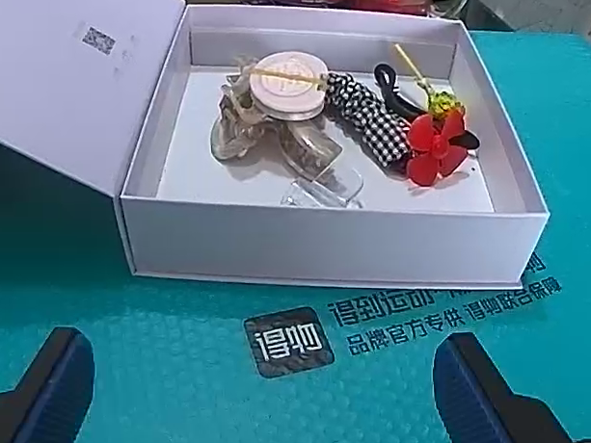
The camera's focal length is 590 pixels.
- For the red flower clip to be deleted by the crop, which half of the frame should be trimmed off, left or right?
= right
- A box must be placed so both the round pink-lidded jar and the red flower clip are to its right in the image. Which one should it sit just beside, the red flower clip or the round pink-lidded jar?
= the round pink-lidded jar
